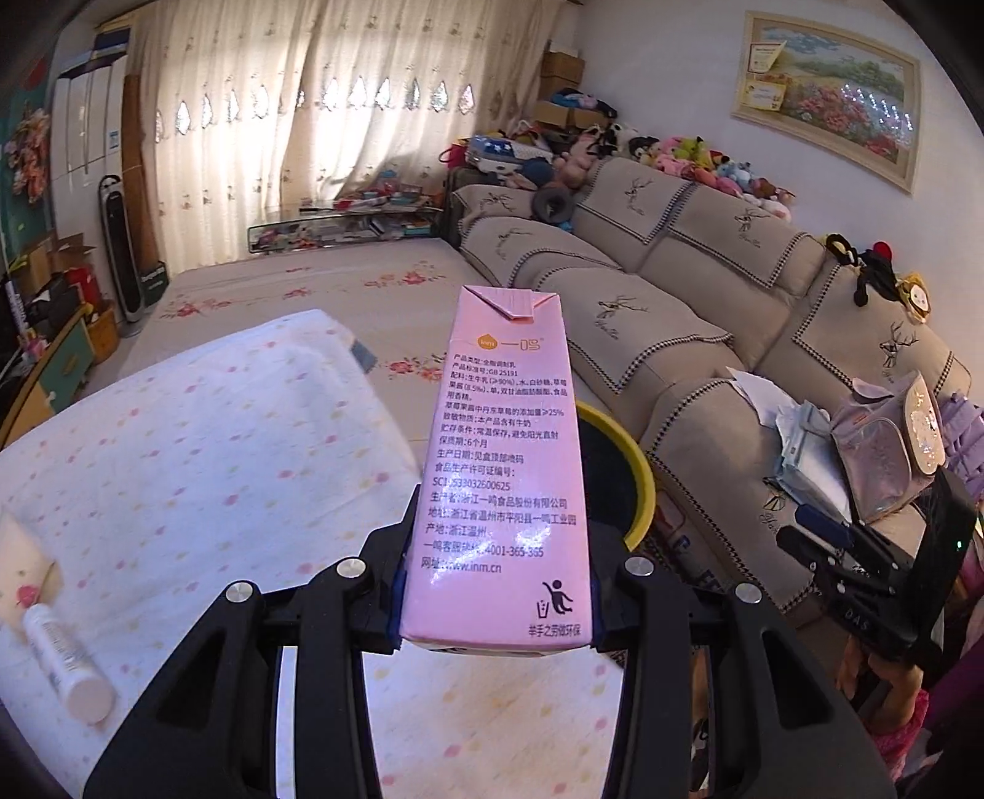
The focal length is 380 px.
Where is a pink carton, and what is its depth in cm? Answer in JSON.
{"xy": [497, 562], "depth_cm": 7.2}
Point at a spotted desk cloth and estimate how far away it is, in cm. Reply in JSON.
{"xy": [254, 456], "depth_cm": 26.3}
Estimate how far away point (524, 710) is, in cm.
16.4
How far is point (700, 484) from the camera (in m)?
0.82
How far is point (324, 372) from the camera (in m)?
0.34
